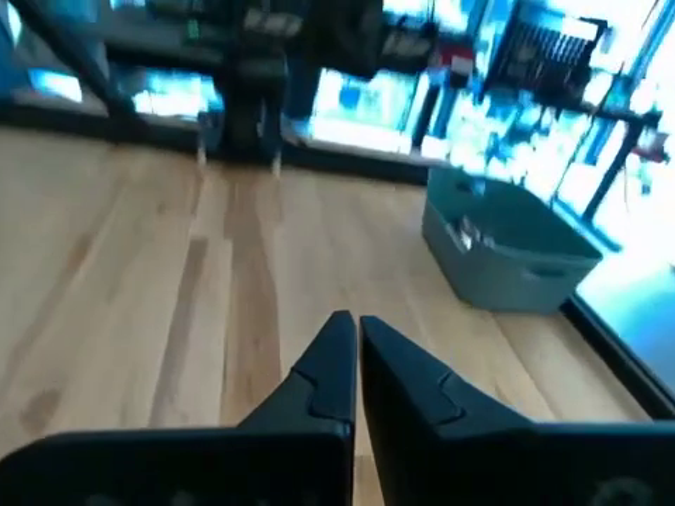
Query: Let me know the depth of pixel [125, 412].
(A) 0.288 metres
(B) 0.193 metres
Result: A
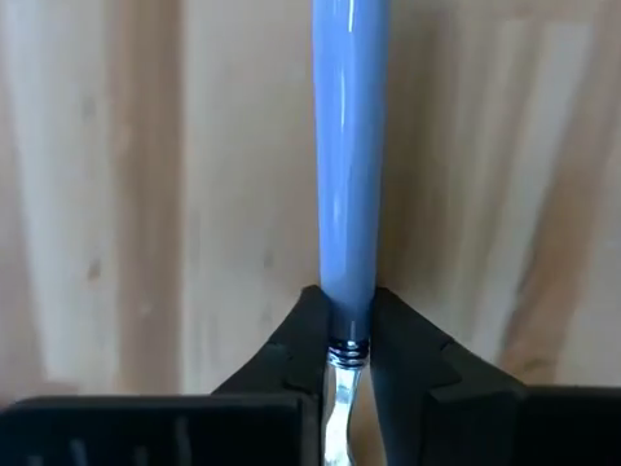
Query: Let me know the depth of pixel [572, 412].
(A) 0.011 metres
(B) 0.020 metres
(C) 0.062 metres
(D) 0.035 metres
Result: D
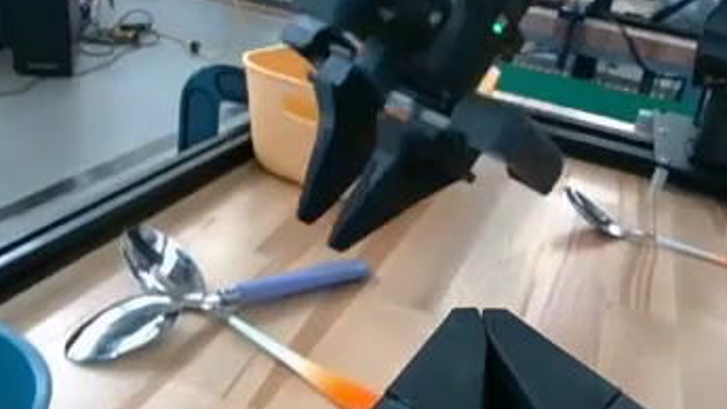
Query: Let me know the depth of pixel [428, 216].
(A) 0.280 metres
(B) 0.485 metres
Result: B
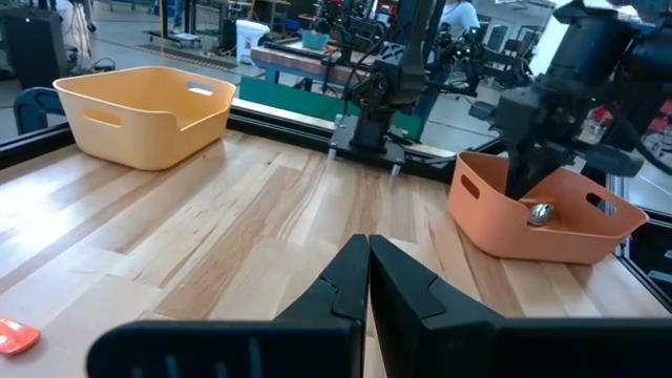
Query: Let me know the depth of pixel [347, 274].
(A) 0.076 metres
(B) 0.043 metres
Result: A
